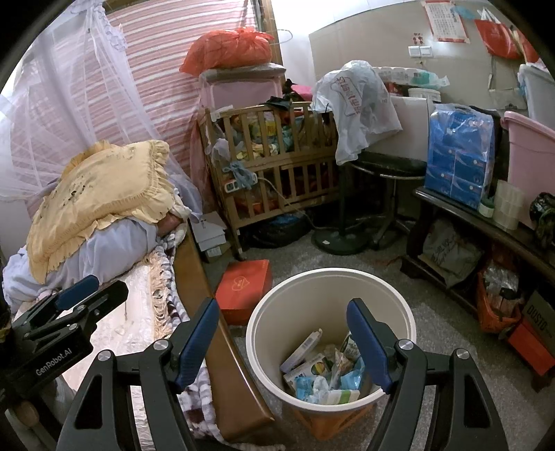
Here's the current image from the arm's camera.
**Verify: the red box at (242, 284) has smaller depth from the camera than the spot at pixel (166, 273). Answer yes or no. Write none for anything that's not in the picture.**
No.

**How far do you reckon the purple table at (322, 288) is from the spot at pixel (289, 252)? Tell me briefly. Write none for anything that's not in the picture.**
none

